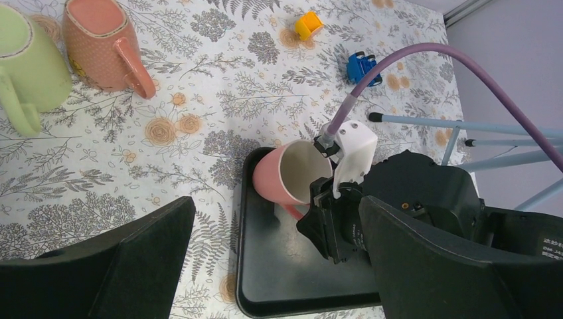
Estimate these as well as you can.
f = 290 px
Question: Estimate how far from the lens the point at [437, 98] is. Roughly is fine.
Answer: Somewhere near 70 cm.

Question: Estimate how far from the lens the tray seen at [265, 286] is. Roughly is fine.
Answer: Somewhere near 42 cm.

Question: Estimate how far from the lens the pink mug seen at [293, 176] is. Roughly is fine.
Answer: Somewhere near 43 cm.

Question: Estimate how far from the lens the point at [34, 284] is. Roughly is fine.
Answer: Somewhere near 5 cm.

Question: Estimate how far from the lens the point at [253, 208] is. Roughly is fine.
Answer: Somewhere near 43 cm.

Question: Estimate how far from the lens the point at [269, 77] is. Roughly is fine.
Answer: Somewhere near 49 cm.

